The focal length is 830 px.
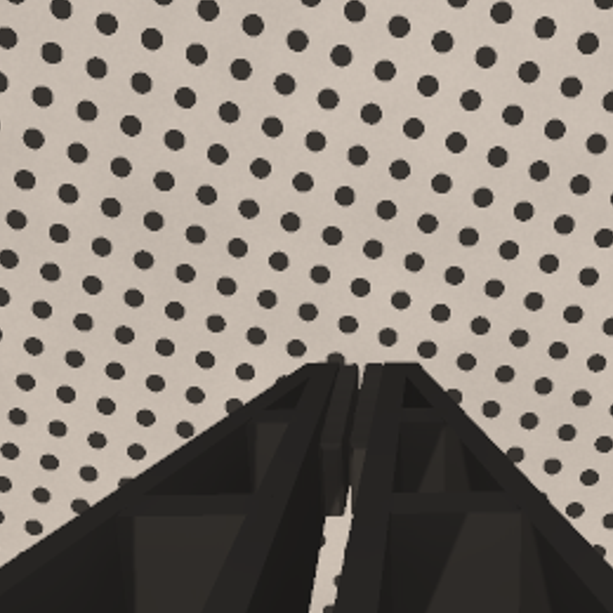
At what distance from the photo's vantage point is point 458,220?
0.500 feet

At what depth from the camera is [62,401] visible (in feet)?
0.590

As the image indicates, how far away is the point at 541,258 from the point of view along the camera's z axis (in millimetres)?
152

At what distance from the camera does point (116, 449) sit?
182 mm

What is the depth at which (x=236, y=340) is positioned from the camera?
169 mm

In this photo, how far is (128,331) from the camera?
0.563ft
